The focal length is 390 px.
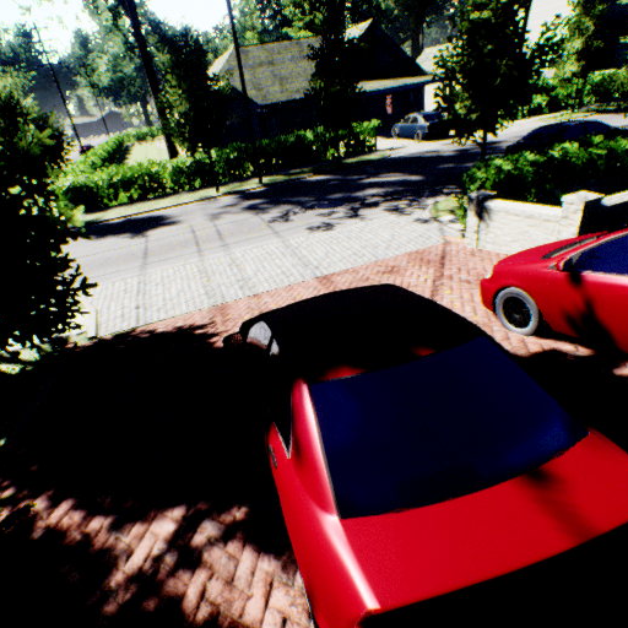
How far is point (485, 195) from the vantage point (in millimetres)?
9482

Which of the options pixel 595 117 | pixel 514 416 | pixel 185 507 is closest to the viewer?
pixel 514 416

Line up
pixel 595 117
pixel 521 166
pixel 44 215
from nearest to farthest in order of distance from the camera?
1. pixel 44 215
2. pixel 521 166
3. pixel 595 117

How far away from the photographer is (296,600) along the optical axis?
2702 mm

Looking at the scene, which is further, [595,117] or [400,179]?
[595,117]

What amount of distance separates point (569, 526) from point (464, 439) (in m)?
0.55

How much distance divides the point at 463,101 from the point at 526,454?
43.5 ft

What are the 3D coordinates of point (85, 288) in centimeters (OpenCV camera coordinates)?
(-386, -43, 641)

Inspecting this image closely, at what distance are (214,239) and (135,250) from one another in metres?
2.96

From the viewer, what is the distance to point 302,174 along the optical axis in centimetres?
2198

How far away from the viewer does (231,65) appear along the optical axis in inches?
1283

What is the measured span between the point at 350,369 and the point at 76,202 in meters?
24.1

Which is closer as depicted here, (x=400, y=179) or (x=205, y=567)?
(x=205, y=567)

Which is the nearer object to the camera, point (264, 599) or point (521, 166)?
point (264, 599)

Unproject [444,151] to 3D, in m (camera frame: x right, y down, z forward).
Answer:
(7.27, -9.11, 22.72)

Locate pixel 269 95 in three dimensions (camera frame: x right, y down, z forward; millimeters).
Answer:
(-3656, -17569, 31789)

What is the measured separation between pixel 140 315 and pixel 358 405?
27.8ft

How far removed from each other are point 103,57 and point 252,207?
281 ft

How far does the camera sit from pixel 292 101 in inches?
1261

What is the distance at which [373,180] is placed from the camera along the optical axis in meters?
18.8

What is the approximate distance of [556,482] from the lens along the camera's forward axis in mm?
1944

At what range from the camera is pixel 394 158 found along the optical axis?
2284cm

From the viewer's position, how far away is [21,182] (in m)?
5.83
